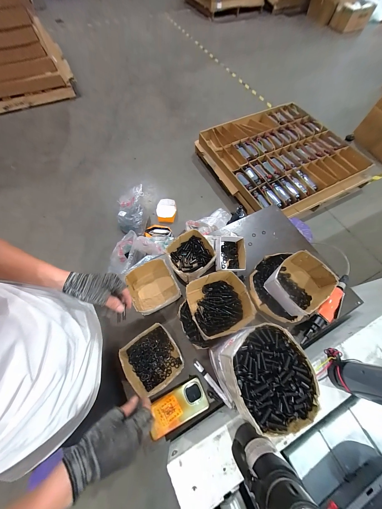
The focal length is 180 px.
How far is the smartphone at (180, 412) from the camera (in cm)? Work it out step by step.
Edge pixels: (151, 430), (206, 395)
Real size across the line of sight ≈ 17.7 cm
Apparent size = √((206 - 151)² + (430 - 395)²) = 65 px
Distance from the camera = focal length × real size / apparent size = 180 × 17.7 / 65 = 49.0 cm
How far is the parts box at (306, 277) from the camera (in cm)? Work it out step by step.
Edge pixels: (322, 263), (280, 306)
Real size across the line of sight ≈ 17.8 cm
Apparent size = √((322 - 280)² + (306 - 263)²) = 60 px
Distance from the camera = focal length × real size / apparent size = 180 × 17.8 / 60 = 53.4 cm
